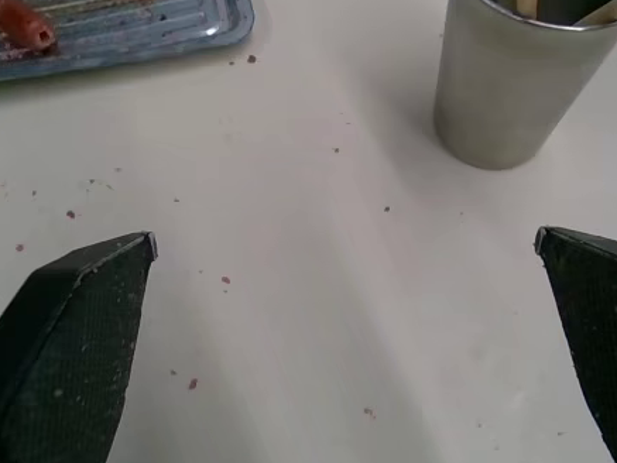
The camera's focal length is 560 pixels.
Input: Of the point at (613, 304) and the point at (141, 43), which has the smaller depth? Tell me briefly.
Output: The point at (613, 304).
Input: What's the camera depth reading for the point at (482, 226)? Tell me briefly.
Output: Estimated at 23 cm.
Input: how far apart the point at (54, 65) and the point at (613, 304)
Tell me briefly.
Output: Best guess: 25 cm.
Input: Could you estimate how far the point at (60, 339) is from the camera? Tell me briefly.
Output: Maybe 7 cm.
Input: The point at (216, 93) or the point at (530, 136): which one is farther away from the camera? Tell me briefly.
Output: The point at (216, 93), it's more distant.
